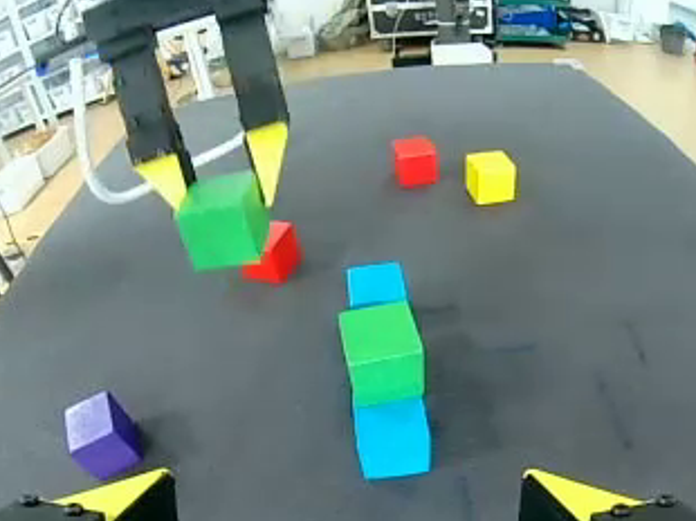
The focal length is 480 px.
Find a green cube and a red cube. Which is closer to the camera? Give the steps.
Green cube: at (382, 344), depth ≈ 18.5 cm
Red cube: at (277, 261), depth ≈ 30.2 cm
Comparison: 18.5 < 30.2
Answer: green cube
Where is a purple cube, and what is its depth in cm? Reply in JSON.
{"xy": [104, 439], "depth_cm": 20.1}
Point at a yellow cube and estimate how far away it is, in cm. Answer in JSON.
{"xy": [488, 169], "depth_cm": 33.3}
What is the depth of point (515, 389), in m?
0.232
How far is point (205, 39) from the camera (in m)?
3.077
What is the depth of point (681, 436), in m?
0.194
